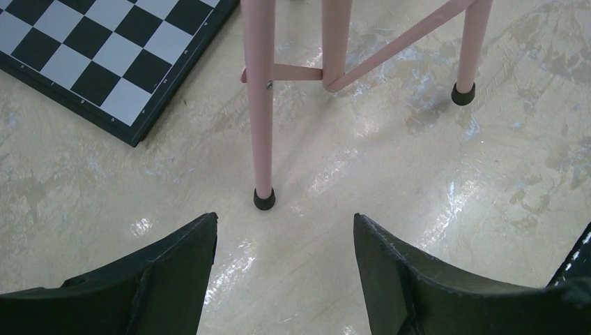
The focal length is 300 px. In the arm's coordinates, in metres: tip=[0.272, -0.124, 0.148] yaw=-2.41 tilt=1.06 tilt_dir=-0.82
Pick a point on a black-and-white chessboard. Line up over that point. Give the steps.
Black-and-white chessboard: pixel (105, 54)
Spot straight below the gripper: (293, 227)
Offset right in the image: about -0.185 m
Offset up in the image: about 0.164 m
Image right, in the arm's axes = (cos(yaw), sin(yaw)) = (cos(-2.41), sin(-2.41)) = (-0.744, -0.668)
Image up, in the arm's axes = (-sin(yaw), cos(yaw)) = (0.668, -0.744)
Move = offset right * image right + offset up * image up = -0.185 * (-0.744, -0.668) + 0.164 * (0.668, -0.744) = (0.247, 0.002) m
New position = tip + move = (0.272, -0.124) + (0.247, 0.002) = (0.519, -0.122) m
Length of the move = sqrt(0.247^2 + 0.002^2) = 0.247 m
Lined up already (within 0.02 m)? 0.247 >= 0.02, so no
